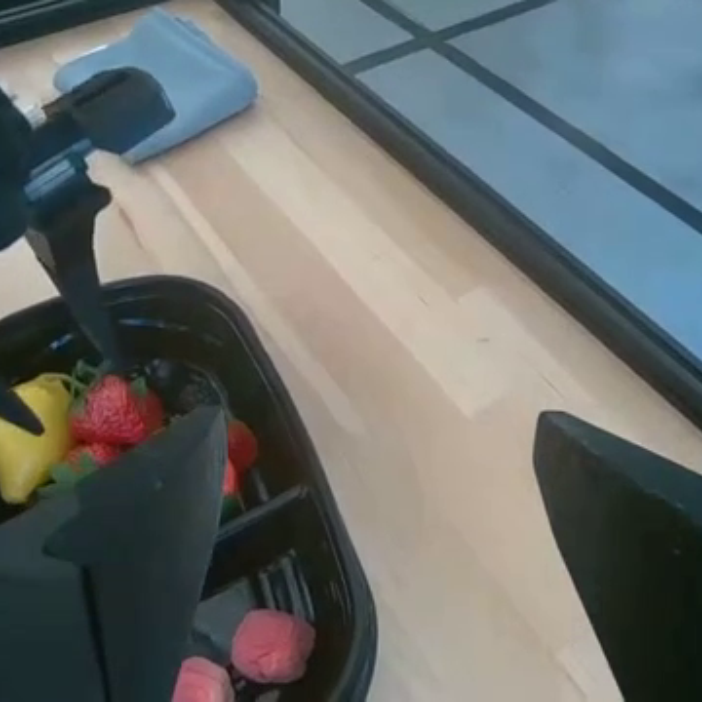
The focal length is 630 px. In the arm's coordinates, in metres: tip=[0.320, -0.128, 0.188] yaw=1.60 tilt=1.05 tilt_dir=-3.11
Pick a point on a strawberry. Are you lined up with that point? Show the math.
Strawberry: pixel (116, 412)
Where the gripper would land if lowered straight down: (351, 673)
Offset right in the picture ≈ -0.107 m
Offset up in the picture ≈ 0.109 m
Picture right, in the arm's axes = (cos(yaw), sin(yaw)) = (cos(1.60), sin(1.60)) = (-0.029, 1.000)
Picture up, in the arm's axes = (-sin(yaw), cos(yaw)) = (-1.000, -0.029)
Move = offset right × picture right + offset up × picture up = -0.107 × (-0.029, 1.000) + 0.109 × (-1.000, -0.029) = (-0.106, -0.110) m
New position = tip + move = (0.320, -0.128) + (-0.106, -0.110) = (0.214, -0.238) m
Distance to move = √((-0.106)² + (-0.110)²) = 0.153 m
Lined up (within 0.02 m)? 0.153 ≥ 0.02, so no
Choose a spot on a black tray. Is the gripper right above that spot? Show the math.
Black tray: pixel (285, 566)
Where the gripper would land if lowered straight down: (351, 673)
Offset right in the picture ≈ -0.027 m
Offset up in the picture ≈ 0.052 m
Picture right, in the arm's axes = (cos(yaw), sin(yaw)) = (cos(1.60), sin(1.60)) = (-0.029, 1.000)
Picture up, in the arm's axes = (-sin(yaw), cos(yaw)) = (-1.000, -0.029)
Move = offset right × picture right + offset up × picture up = -0.027 × (-0.029, 1.000) + 0.052 × (-1.000, -0.029) = (-0.051, -0.029) m
New position = tip + move = (0.320, -0.128) + (-0.051, -0.029) = (0.269, -0.157) m
Distance to move = √((-0.051)² + (-0.029)²) = 0.059 m
Lined up (within 0.02 m)? 0.059 ≥ 0.02, so no
